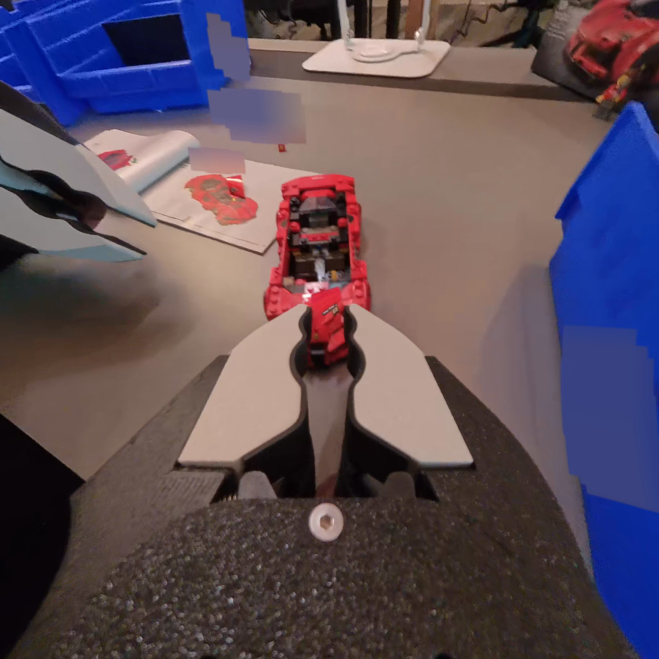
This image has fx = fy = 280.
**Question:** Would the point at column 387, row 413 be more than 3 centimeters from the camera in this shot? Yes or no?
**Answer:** Yes.

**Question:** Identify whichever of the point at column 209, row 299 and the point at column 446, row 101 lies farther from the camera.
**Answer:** The point at column 446, row 101.

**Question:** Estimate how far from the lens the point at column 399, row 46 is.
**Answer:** Around 48.7 centimeters.

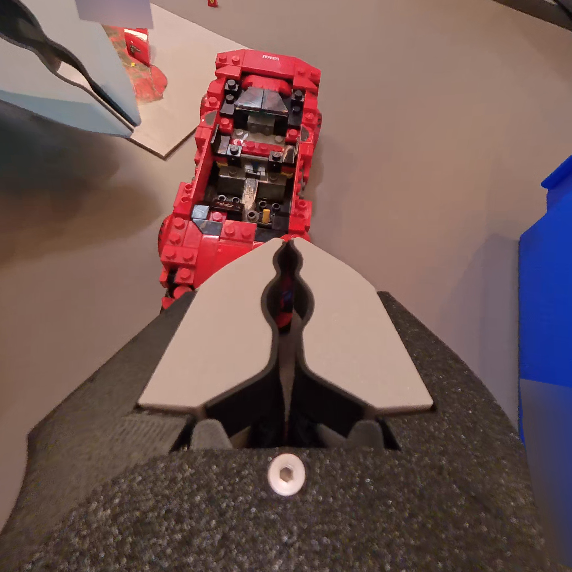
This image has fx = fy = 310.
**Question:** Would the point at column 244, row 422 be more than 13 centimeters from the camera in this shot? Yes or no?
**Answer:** No.

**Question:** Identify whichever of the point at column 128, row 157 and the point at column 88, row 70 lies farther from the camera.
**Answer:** The point at column 128, row 157.

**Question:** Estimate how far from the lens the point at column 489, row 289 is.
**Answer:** Around 17.6 centimeters.

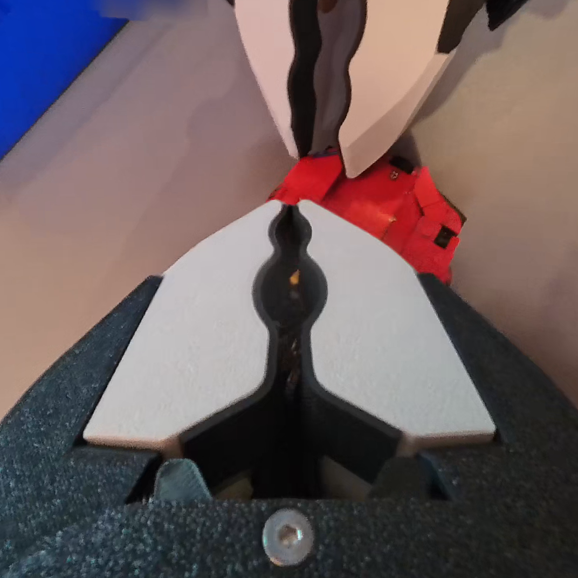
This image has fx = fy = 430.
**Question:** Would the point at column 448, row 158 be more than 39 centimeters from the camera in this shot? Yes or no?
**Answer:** No.

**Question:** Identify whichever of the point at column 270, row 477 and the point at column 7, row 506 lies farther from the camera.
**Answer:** The point at column 270, row 477.

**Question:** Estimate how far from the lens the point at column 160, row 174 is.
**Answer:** Around 19.3 centimeters.

